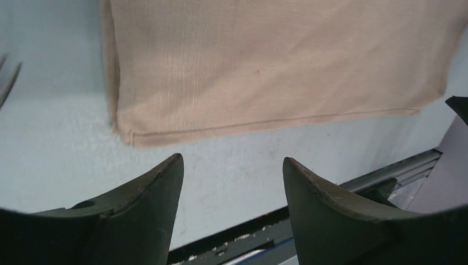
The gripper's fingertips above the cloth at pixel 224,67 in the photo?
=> no
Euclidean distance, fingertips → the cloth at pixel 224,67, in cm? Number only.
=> 8.9
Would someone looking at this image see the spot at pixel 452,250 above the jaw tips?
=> no
